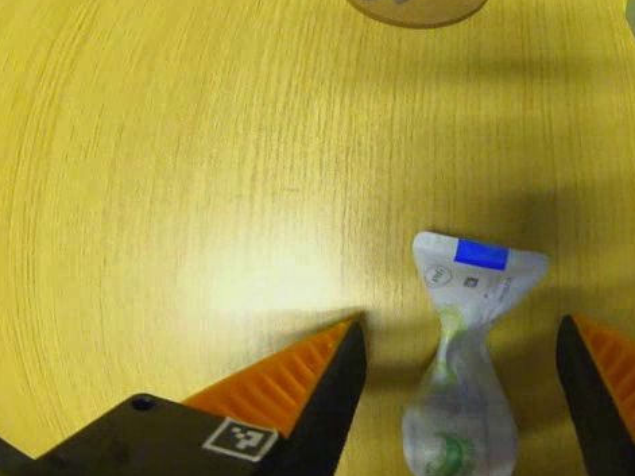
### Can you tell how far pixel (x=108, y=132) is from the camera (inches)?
It's roughly 7.1 in from the lens.

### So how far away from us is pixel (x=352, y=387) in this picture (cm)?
About 14.3 cm.

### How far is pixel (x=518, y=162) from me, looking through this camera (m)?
I'd say 0.158 m.

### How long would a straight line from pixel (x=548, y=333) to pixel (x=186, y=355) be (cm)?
~14.9 cm

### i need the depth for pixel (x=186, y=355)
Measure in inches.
Roughly 6.8 in from the viewpoint.

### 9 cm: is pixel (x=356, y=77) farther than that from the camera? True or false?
True

